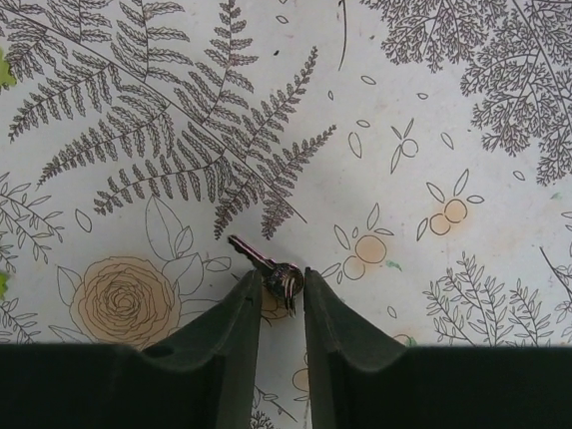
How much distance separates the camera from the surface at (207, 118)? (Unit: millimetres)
Roughly 143 mm

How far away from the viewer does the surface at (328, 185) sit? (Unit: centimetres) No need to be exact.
Roughly 15 cm

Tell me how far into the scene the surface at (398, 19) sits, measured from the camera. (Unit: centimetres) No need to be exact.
Roughly 14 cm

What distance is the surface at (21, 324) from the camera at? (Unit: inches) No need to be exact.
Roughly 6 in

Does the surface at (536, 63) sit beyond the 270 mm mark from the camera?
No

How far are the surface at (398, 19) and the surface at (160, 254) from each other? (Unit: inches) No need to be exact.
Roughly 5 in

